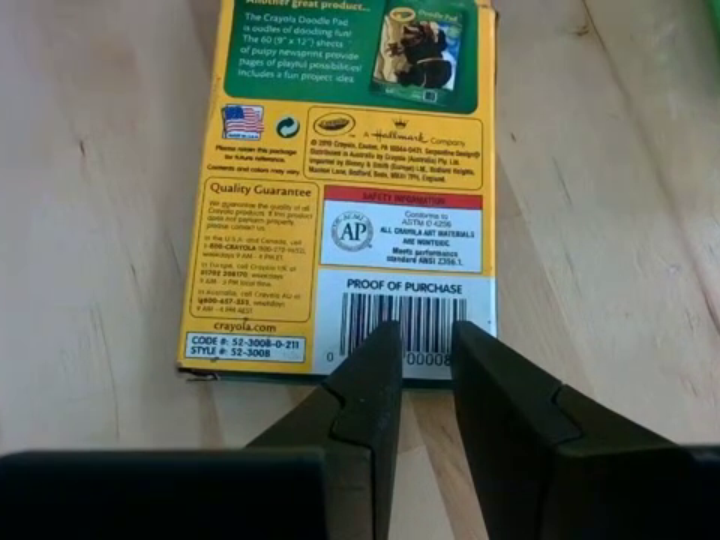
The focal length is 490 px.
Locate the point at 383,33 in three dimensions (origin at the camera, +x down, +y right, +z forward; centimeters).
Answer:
(-6.2, 0.6, 12.8)

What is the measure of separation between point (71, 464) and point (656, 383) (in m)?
0.126

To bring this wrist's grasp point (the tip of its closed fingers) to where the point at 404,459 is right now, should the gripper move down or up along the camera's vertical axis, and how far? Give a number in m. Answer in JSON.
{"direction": "down", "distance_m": 0.025}

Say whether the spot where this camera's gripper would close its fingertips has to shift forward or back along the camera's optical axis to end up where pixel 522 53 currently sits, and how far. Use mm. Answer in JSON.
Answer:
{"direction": "forward", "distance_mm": 27}

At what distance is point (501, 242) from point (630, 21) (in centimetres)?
8.0

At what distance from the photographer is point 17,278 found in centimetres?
12.1

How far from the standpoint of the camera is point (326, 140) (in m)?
0.122

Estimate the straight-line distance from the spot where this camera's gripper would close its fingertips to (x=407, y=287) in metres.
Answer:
0.017

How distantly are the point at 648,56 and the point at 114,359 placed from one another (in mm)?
165

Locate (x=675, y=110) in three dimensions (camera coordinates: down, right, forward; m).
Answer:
(-0.046, 0.090, 0.133)

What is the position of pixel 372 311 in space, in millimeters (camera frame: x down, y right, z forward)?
(10, 3, 114)

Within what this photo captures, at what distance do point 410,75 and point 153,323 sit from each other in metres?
0.089

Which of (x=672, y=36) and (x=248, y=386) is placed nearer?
(x=248, y=386)

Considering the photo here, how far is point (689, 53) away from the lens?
0.137 metres

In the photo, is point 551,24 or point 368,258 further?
point 551,24

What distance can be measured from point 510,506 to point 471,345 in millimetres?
29

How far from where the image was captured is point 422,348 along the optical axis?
11.2cm

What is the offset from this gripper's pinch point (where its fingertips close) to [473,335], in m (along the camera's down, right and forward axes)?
(-0.006, 0.005, -0.013)

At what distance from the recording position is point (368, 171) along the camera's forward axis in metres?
0.120

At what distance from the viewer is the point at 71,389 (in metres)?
0.115

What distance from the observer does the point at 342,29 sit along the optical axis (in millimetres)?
128

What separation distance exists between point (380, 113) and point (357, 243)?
0.113 ft

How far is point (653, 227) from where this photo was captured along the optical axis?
0.126 metres

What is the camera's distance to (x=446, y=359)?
0.112 meters
